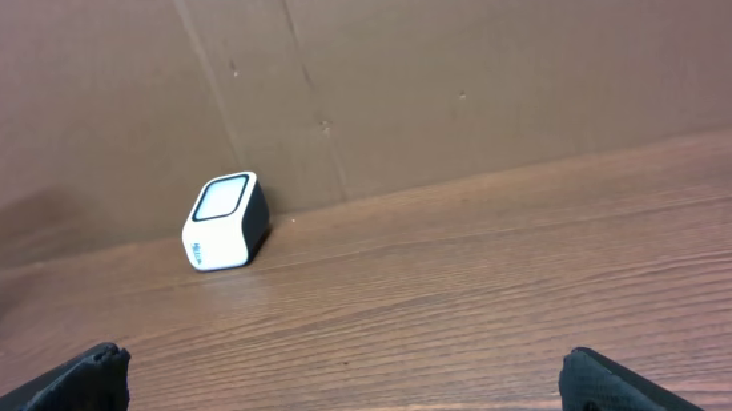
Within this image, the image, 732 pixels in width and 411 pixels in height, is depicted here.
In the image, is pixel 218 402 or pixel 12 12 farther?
pixel 12 12

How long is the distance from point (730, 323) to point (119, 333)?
573mm

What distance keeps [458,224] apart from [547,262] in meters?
0.126

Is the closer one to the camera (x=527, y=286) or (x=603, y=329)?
(x=603, y=329)

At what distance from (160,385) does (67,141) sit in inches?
19.55

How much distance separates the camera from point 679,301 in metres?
0.323

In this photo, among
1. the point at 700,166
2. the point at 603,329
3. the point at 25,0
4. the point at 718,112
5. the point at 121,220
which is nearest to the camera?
the point at 603,329

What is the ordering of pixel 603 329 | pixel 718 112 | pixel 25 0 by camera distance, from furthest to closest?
pixel 25 0 → pixel 718 112 → pixel 603 329

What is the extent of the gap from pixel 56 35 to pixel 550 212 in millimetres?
707

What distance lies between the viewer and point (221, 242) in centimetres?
54.4

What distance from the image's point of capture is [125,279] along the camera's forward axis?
621 mm

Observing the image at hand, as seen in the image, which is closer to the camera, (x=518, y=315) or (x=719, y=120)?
(x=518, y=315)

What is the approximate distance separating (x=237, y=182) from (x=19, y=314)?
14.92 inches

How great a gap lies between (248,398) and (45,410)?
31.3cm

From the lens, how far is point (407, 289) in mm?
423

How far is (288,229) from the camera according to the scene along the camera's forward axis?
0.626 m

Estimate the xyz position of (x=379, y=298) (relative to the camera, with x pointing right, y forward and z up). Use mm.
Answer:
(14, 421, -91)

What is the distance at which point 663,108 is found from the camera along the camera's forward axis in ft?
1.797

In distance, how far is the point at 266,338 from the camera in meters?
0.411

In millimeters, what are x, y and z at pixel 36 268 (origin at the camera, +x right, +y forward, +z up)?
(-606, 772, -115)

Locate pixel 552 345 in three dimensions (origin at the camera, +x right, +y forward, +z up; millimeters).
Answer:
(137, 317, -102)

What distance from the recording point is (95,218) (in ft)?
2.447

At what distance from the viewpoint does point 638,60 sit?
0.529 meters
